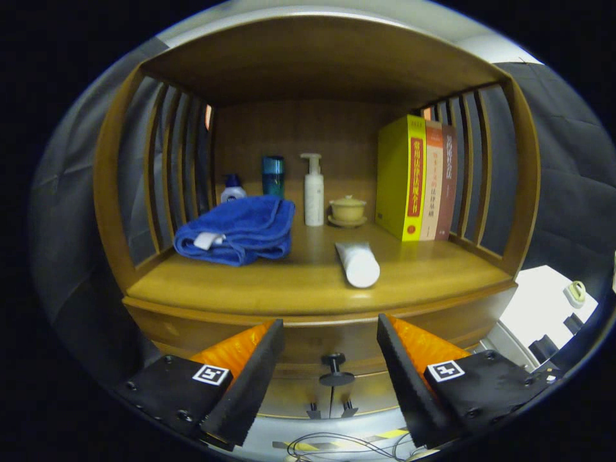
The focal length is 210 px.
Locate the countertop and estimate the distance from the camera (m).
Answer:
[298, 283], 0.238 m

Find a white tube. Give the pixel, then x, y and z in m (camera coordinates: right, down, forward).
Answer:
[357, 264], at (0.053, 0.041, 0.216)

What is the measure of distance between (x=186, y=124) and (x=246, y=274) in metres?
0.353

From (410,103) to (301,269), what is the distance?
1.739 feet

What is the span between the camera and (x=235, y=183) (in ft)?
1.529

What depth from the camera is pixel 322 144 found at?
1.548ft

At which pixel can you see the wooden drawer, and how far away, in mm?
(325, 341), 177 mm

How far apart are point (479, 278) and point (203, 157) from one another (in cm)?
58.8

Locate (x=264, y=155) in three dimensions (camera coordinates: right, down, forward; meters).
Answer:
(-0.109, -0.211, 0.479)

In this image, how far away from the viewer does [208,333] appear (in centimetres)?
17.9

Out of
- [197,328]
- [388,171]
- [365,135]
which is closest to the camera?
[197,328]

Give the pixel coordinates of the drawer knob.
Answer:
(333, 371)

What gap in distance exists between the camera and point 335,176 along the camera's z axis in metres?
0.498

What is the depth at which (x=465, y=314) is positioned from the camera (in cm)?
17.8

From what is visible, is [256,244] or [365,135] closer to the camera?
[256,244]

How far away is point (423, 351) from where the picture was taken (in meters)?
0.079

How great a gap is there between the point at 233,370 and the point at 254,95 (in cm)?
55.9

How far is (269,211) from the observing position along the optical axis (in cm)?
34.2

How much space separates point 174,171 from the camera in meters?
0.318

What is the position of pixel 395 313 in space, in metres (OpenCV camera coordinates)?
(0.084, 0.092, 0.176)

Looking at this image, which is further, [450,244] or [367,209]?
[367,209]
